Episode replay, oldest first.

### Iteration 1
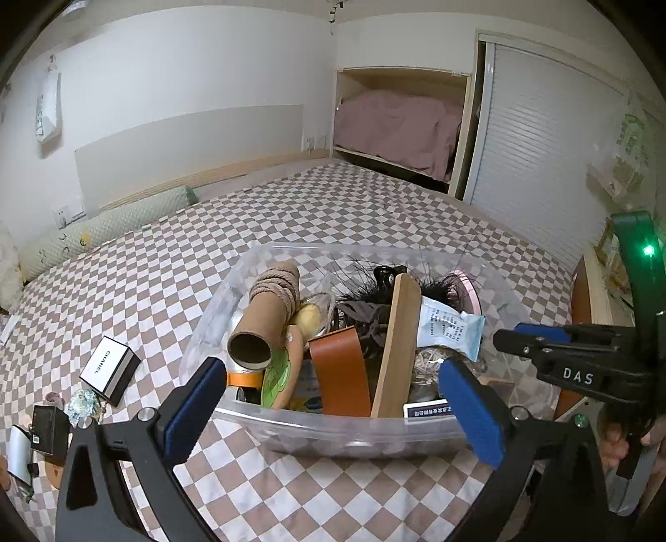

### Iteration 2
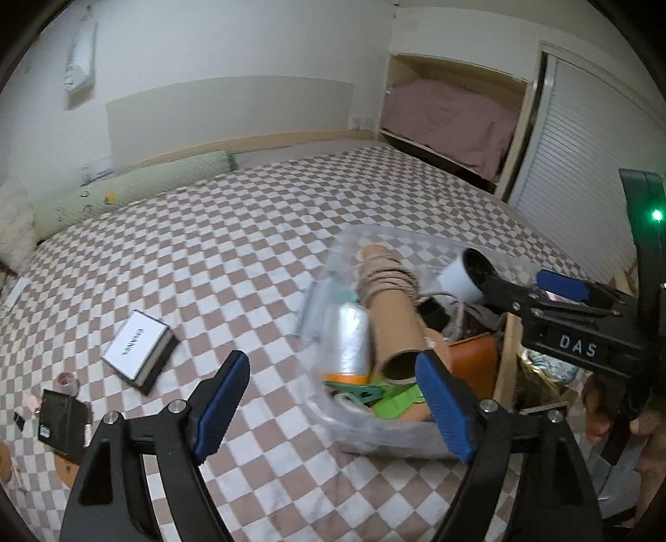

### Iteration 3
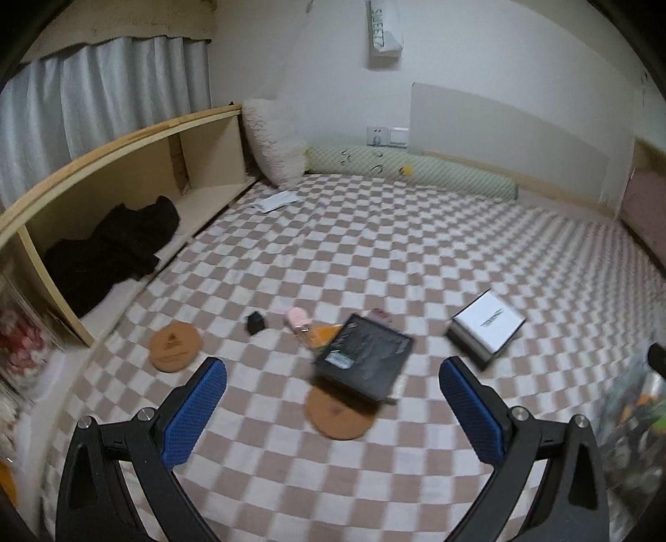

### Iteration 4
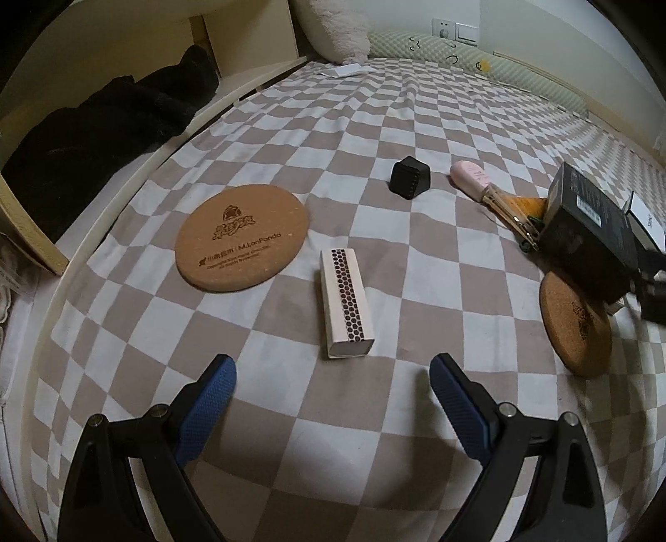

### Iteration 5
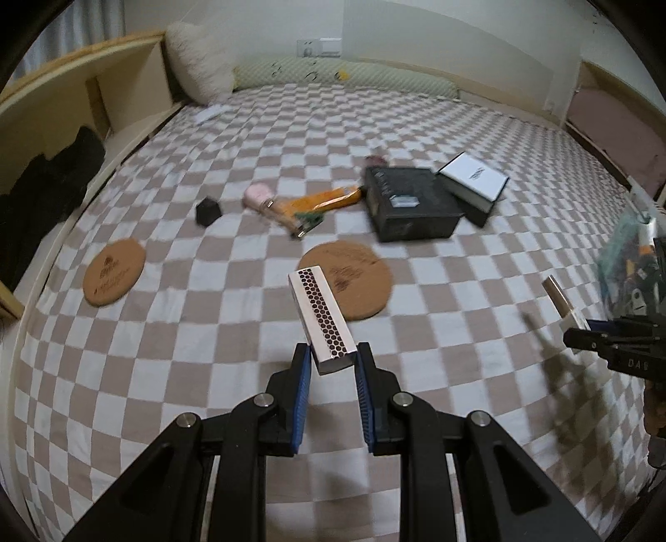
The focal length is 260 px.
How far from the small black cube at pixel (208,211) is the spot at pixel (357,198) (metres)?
Around 0.188m.
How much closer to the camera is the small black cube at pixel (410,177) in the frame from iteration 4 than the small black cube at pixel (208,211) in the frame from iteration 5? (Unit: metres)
0.089m.
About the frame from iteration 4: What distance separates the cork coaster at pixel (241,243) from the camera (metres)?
Around 0.154m.
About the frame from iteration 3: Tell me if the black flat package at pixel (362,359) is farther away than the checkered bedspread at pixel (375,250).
No.
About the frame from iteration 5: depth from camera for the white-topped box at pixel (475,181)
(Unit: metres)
Around 0.299m.
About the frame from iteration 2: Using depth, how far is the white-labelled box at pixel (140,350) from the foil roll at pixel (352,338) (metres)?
Around 0.323m.
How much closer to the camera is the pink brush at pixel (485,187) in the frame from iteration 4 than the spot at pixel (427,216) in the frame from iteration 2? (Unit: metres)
0.585m.
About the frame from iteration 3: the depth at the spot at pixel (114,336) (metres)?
Around 0.334m.
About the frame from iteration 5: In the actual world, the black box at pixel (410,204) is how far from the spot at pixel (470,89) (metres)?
Around 1.118m.
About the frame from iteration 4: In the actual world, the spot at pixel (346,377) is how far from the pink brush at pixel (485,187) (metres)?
Around 0.192m.
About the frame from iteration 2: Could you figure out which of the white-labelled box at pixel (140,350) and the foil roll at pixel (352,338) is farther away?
The white-labelled box.
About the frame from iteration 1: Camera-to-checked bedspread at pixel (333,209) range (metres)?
Around 0.910m.
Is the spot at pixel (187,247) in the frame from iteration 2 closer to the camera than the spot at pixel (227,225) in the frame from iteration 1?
Yes.
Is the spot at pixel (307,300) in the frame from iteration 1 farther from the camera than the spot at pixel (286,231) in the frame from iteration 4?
Yes.
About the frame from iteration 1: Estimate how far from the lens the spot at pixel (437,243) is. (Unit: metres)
Around 0.759m.
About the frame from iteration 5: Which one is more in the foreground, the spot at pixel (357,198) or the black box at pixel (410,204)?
The black box at pixel (410,204).
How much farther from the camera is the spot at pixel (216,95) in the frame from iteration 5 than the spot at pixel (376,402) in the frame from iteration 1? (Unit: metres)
0.330m.
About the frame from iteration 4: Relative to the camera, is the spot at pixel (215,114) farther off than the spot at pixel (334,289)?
Yes.
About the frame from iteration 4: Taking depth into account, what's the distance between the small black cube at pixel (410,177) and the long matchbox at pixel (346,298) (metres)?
Around 0.123m.
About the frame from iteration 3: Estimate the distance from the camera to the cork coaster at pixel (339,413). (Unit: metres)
Around 0.299m.
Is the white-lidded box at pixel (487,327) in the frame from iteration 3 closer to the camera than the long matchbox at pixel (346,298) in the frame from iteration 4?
No.
